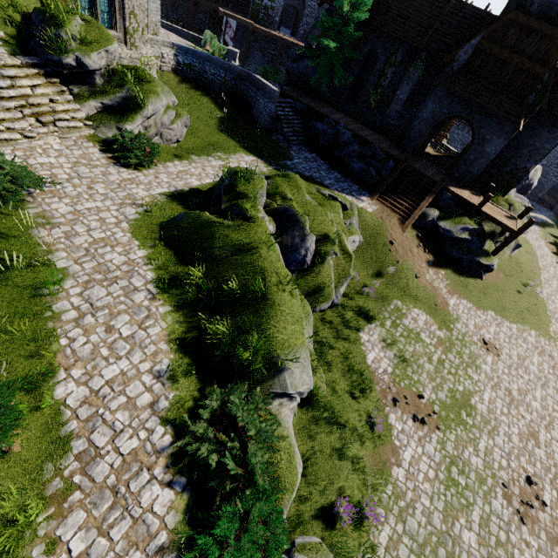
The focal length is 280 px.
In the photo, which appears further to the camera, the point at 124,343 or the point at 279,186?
the point at 279,186

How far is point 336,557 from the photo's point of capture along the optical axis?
7203 mm

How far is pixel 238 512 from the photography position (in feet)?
18.5

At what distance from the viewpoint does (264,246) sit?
926 cm

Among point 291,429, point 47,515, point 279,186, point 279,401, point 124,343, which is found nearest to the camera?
point 47,515

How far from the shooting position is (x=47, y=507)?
5.00m

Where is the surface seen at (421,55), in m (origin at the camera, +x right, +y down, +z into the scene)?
(11.04, -17.32, 21.61)

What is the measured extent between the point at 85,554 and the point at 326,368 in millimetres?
8572

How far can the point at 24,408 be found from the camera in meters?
5.50

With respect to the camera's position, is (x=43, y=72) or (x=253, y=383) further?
(x=43, y=72)

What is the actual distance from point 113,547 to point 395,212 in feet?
67.3

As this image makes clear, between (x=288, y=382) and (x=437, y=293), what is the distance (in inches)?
574

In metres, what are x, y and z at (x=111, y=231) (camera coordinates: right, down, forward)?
(-5.45, -1.54, 9.06)

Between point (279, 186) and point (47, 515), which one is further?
point (279, 186)

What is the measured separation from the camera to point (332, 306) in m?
13.6

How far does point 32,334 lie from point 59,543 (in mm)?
3909

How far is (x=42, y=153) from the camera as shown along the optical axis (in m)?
10.2

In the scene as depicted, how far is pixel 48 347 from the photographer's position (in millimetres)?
6035

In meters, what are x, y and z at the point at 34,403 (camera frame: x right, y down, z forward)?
(-4.92, 2.50, 5.61)

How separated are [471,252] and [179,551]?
22.4 m

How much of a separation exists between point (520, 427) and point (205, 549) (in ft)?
48.9

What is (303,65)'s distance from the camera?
23359mm

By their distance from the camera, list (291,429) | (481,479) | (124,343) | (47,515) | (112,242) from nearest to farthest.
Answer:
(47,515) → (124,343) → (291,429) → (112,242) → (481,479)
